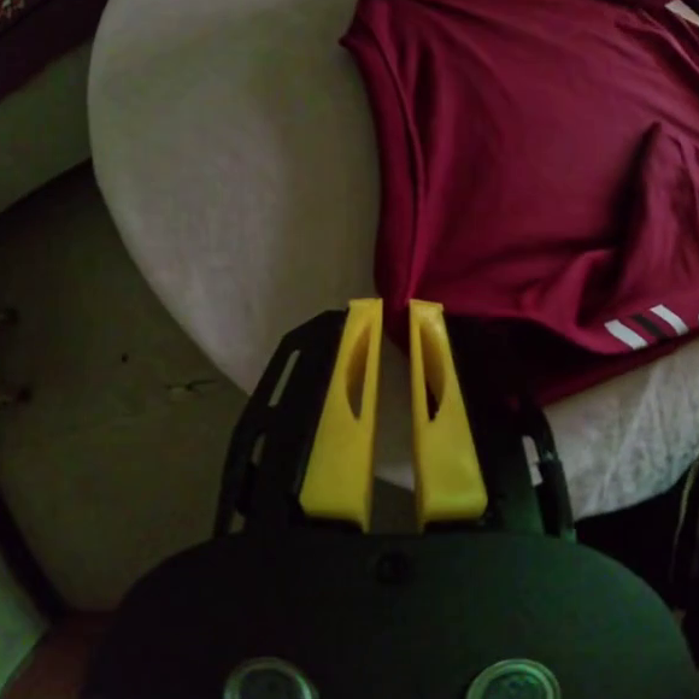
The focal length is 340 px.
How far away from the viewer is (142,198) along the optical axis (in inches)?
7.76

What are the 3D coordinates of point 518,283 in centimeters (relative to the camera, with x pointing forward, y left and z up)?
(20.0, -11.1, 4.2)

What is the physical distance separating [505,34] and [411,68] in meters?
0.109

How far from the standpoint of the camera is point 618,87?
196mm

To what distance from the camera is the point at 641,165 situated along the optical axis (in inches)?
7.74

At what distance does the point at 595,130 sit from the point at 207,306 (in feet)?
1.120

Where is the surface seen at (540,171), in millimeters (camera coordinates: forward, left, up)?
(201, -140, 130)

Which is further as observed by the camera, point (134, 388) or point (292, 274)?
point (134, 388)

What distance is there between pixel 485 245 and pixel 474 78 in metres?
0.135

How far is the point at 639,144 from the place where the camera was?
202 mm

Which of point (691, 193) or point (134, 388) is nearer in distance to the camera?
point (691, 193)

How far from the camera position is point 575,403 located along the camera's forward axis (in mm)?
218

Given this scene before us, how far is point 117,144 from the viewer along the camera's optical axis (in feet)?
0.630

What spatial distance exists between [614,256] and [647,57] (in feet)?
1.000

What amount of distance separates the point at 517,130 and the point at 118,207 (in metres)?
0.298

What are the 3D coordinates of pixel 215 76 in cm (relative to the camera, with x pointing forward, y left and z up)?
(19.1, 10.9, 19.6)

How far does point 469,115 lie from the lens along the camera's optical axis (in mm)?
193

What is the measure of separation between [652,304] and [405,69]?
271 mm

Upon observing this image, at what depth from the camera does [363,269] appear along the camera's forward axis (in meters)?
0.208

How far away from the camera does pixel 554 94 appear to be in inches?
7.69
